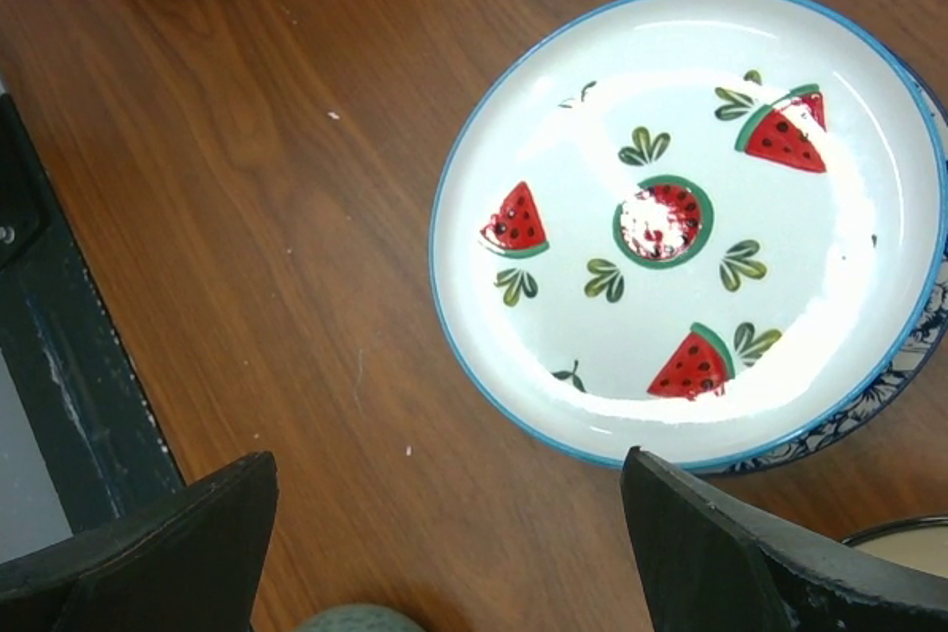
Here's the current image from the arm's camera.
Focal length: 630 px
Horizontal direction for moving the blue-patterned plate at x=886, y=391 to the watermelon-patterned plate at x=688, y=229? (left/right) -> Left.
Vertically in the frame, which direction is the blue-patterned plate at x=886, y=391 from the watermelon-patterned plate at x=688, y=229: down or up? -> Down.
